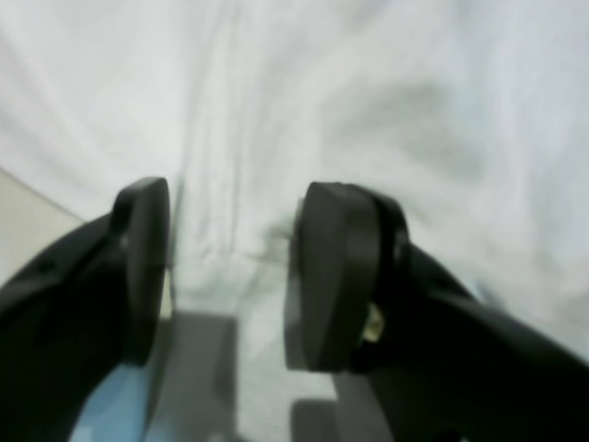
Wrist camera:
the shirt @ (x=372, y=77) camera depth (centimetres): 15.0
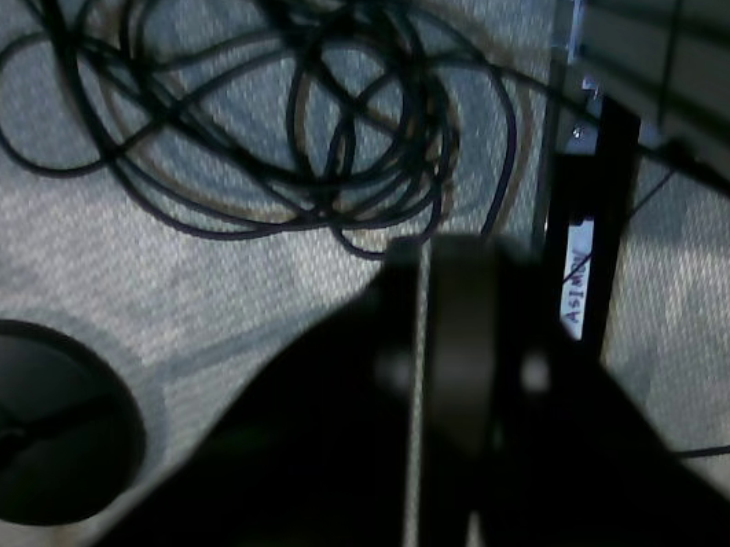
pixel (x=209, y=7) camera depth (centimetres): 85.6
